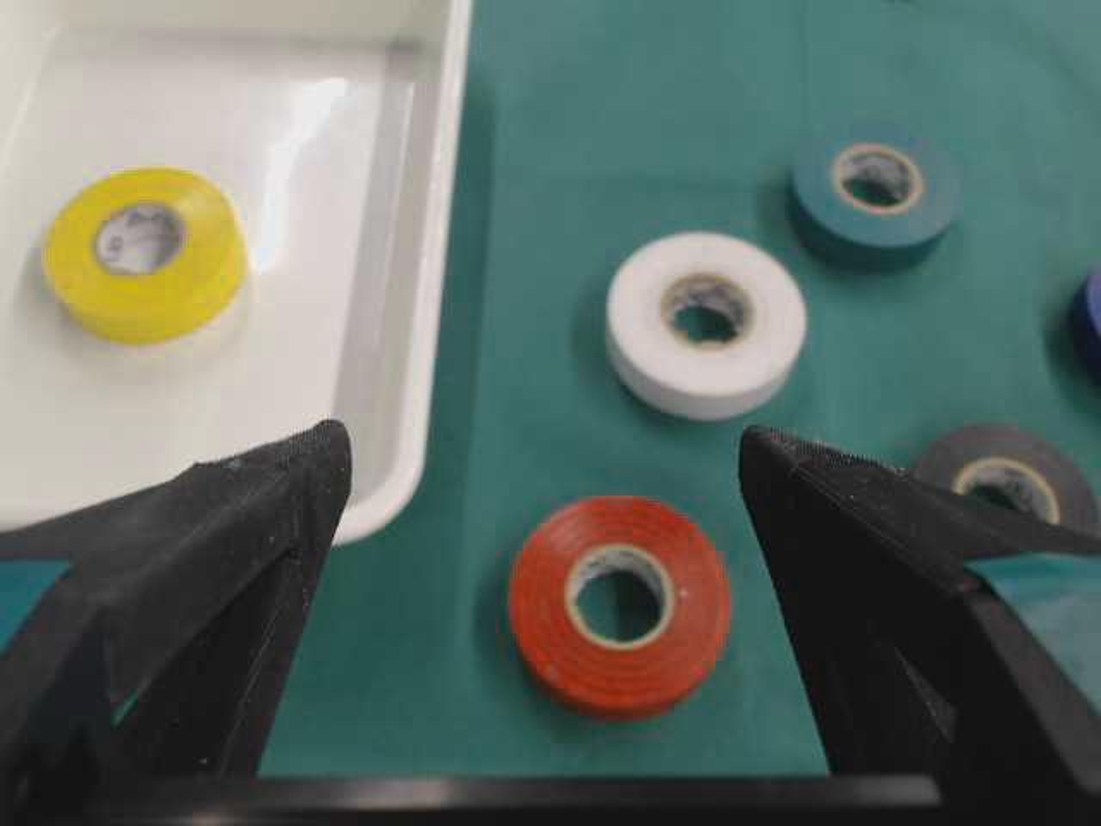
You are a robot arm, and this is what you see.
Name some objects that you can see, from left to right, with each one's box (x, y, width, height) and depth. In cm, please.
- white plastic tray: [0, 0, 470, 542]; 48.8 cm
- yellow tape roll: [43, 169, 203, 175]; 43.9 cm
- red tape roll: [509, 497, 224, 222]; 37.4 cm
- white tape roll: [607, 232, 200, 188]; 43.9 cm
- blue tape roll: [793, 126, 167, 142]; 47.2 cm
- black tape roll: [913, 423, 185, 110]; 39.1 cm

